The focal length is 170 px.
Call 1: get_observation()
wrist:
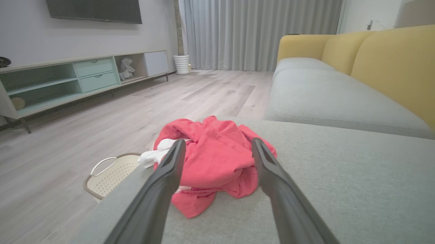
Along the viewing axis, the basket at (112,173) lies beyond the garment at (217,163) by 0.48 m.
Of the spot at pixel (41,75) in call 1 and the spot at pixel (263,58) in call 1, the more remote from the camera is the spot at pixel (263,58) in call 1.
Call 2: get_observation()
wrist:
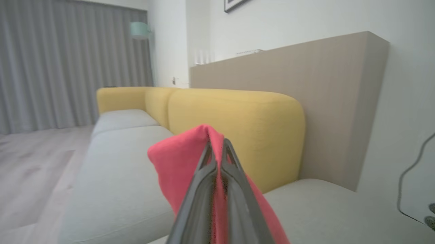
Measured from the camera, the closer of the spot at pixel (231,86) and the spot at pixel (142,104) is the spot at pixel (231,86).
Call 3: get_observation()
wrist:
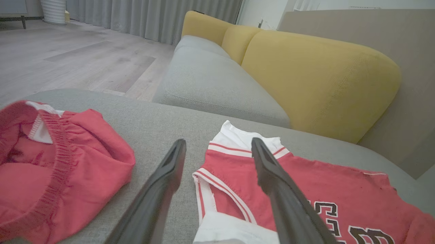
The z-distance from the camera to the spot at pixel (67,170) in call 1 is 0.87 m.
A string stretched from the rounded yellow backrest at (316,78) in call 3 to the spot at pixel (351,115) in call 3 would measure 0.20 m.
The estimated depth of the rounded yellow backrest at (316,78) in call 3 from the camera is 0.67 m.
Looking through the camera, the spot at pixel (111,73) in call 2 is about 3.03 m away.
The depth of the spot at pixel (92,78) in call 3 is 1.21 m.
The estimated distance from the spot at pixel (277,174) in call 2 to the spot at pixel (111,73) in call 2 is 3.46 m.
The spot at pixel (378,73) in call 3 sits 0.56 m from the camera.
